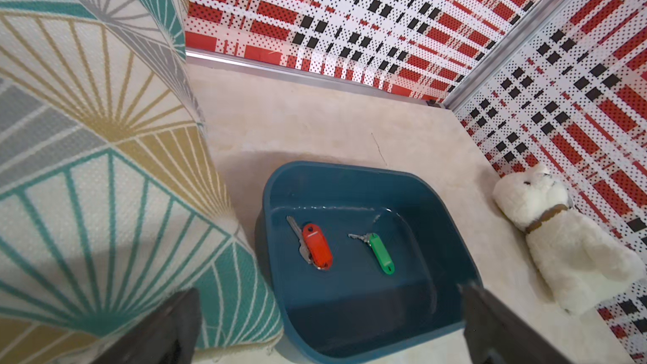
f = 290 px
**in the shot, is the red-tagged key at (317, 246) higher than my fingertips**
Yes.

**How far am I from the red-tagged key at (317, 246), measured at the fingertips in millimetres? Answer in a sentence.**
The distance from the fingertips to the red-tagged key at (317, 246) is 221 mm.

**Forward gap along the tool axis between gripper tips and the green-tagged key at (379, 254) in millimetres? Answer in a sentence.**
In the pointing direction, the distance still to close between the jaws and the green-tagged key at (379, 254) is 191 mm.

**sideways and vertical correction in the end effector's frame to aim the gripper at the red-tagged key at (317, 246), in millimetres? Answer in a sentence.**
It's 13 mm left and 144 mm down in the gripper's frame.

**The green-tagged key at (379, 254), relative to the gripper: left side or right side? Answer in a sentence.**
With the gripper as reference, the green-tagged key at (379, 254) sits to the right.

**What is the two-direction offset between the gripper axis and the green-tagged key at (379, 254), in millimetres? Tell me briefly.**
Move the gripper 61 mm right and 182 mm down.

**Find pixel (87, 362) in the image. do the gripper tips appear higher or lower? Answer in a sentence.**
In the image, the gripper tips appear higher than pixel (87, 362).

